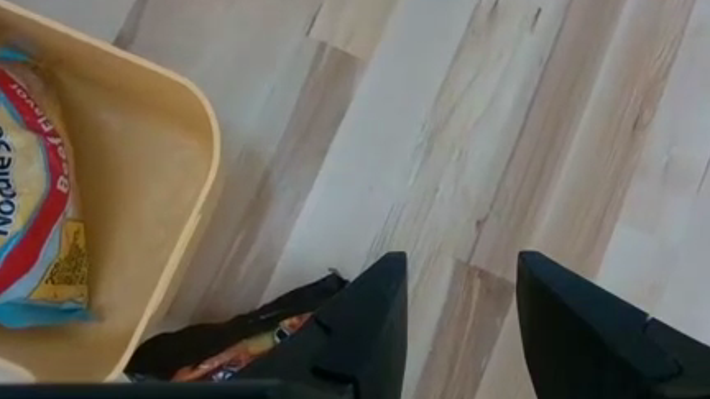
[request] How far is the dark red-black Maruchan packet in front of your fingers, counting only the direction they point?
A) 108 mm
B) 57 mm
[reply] A
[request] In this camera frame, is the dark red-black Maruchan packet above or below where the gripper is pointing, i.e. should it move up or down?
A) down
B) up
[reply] A
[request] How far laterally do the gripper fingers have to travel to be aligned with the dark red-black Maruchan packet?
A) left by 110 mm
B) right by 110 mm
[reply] A
